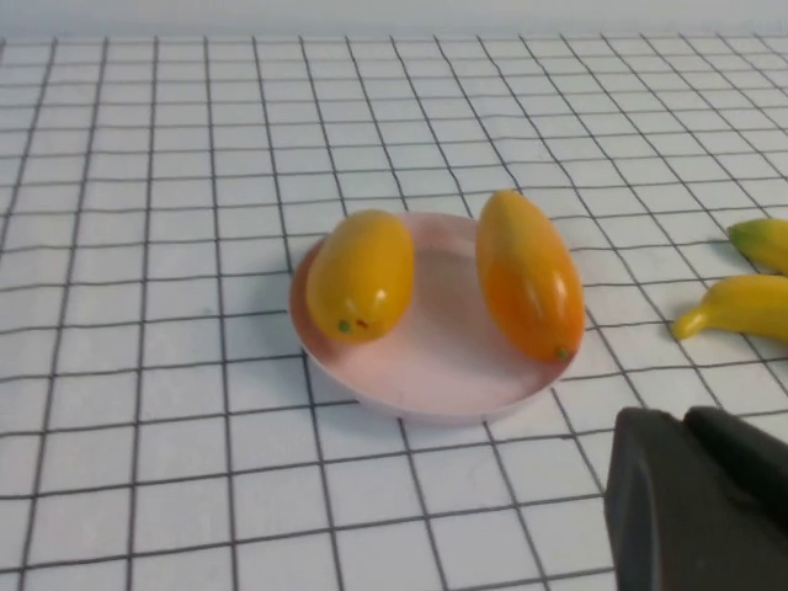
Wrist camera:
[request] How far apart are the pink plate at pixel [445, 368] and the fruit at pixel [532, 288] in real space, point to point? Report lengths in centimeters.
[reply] About 7.1 cm.
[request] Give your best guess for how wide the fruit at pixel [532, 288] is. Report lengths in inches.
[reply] About 2.2 in.
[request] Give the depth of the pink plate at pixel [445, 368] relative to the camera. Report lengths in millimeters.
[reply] About 448 mm.
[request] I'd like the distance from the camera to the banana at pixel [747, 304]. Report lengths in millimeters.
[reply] About 475 mm.
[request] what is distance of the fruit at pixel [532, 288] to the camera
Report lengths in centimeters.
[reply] About 42.8 cm.
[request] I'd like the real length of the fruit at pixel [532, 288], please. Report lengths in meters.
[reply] About 0.117 m.
